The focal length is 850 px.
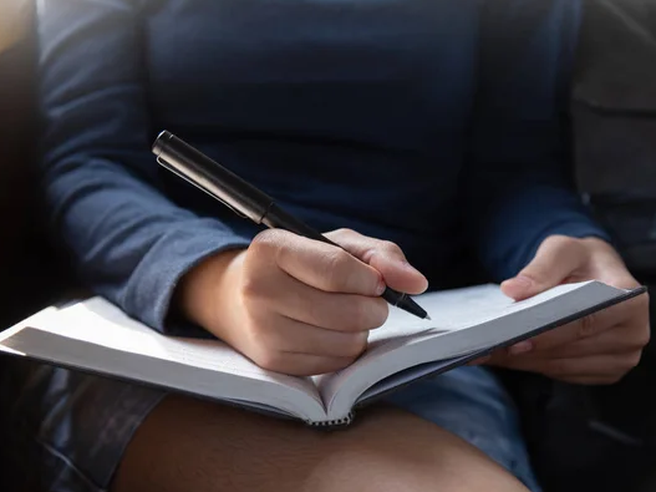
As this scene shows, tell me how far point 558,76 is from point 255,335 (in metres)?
0.46

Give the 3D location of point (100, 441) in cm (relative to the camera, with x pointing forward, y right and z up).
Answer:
(59, -16, -14)

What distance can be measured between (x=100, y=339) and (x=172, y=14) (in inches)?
14.3

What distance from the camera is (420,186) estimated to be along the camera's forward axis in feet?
2.67

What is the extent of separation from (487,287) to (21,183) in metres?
0.44

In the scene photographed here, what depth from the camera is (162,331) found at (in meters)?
0.59

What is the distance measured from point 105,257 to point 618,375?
44 centimetres

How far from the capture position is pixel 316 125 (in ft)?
2.60

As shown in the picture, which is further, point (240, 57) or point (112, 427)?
point (240, 57)

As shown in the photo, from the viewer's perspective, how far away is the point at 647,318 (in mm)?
691

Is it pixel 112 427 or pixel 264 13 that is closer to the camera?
pixel 112 427

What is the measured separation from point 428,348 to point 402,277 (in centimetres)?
5

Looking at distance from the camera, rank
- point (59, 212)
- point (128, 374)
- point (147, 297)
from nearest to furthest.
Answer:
point (128, 374) → point (147, 297) → point (59, 212)

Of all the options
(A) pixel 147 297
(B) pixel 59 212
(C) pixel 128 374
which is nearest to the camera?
(C) pixel 128 374

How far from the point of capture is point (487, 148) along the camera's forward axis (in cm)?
87

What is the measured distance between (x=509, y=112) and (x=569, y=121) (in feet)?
0.20

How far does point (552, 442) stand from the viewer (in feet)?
2.59

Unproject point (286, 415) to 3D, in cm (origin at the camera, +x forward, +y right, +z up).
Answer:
(52, -3, -10)

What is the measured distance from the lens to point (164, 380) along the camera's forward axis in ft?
1.65

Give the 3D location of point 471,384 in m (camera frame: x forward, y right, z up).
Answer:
(0.71, 0.12, -0.12)

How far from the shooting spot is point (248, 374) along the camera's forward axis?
51 centimetres

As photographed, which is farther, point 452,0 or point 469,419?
point 452,0

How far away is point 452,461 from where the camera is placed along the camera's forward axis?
21.8 inches
